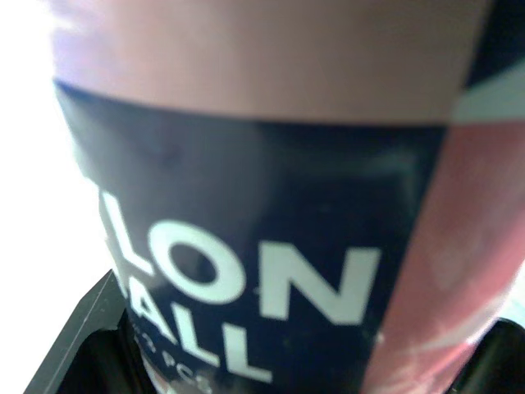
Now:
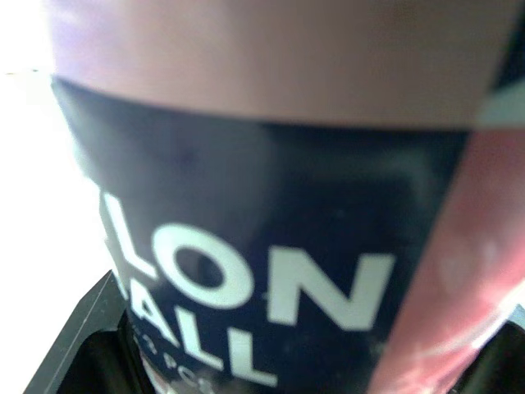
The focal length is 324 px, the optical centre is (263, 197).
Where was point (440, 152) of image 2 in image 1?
moved
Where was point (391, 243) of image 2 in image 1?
moved
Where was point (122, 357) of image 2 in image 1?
on the gripper
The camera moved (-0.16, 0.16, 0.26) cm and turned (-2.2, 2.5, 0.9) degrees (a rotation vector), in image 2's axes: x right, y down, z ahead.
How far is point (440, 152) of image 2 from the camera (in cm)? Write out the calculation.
Same point in image 1: it moved, so can't triangulate
Estimated depth ≈ 3.2 cm
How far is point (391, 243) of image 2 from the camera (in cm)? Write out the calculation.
Same point in image 1: it moved, so can't triangulate
Estimated depth ≈ 3.6 cm
